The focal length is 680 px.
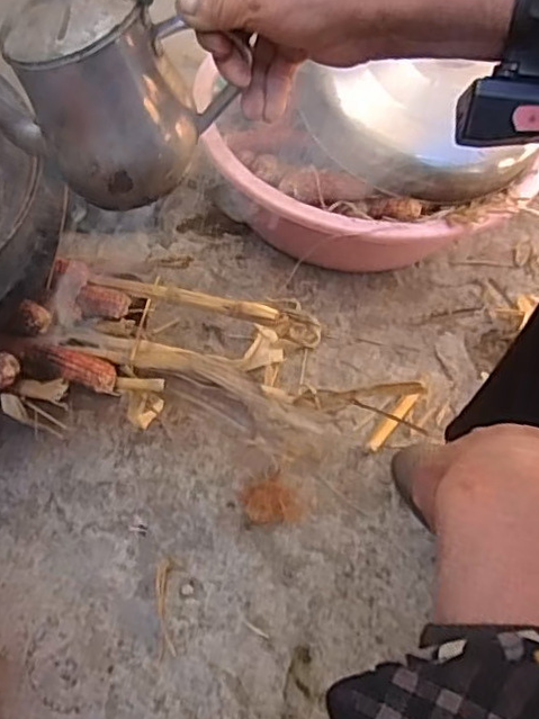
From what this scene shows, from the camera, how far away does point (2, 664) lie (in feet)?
2.055

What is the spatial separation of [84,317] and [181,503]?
242 mm

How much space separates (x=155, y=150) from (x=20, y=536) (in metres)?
0.470

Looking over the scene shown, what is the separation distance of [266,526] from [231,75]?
491 millimetres

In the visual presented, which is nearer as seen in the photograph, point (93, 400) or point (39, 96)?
point (39, 96)

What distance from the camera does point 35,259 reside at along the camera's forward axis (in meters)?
0.505

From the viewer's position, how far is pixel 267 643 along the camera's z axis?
68.5 cm

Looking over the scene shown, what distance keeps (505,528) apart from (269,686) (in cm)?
45.9

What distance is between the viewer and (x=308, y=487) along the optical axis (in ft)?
2.542

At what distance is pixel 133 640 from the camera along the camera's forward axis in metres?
0.663

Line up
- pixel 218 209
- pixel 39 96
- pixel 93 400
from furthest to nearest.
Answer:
pixel 218 209, pixel 93 400, pixel 39 96

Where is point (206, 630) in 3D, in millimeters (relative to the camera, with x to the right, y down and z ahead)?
(-69, 263, 679)

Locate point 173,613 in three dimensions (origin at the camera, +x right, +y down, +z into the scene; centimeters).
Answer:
(-10.1, 25.0, 67.9)

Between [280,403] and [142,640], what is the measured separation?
0.286 m

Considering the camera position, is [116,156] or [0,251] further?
[0,251]

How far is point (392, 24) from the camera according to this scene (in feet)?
1.169

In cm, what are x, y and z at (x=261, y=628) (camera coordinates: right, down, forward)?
(-1.6, 26.1, 69.1)

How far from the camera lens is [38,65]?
0.349m

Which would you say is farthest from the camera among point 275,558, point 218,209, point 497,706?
point 218,209

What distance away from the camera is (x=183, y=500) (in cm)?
74.4

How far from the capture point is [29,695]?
620 mm

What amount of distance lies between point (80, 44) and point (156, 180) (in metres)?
0.101

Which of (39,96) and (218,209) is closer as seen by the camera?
(39,96)
